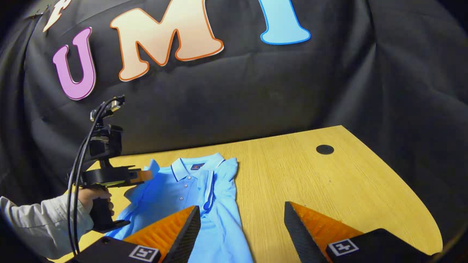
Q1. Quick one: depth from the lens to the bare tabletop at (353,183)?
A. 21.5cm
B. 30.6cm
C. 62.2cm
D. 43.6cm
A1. B

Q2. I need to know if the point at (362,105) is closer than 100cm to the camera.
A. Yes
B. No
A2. A

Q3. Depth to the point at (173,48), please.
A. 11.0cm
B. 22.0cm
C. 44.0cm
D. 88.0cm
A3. C

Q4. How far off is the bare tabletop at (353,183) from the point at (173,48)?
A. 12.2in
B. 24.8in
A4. B

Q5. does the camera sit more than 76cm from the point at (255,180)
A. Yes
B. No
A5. B

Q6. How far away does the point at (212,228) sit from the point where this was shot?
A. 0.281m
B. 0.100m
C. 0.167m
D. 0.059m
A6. A

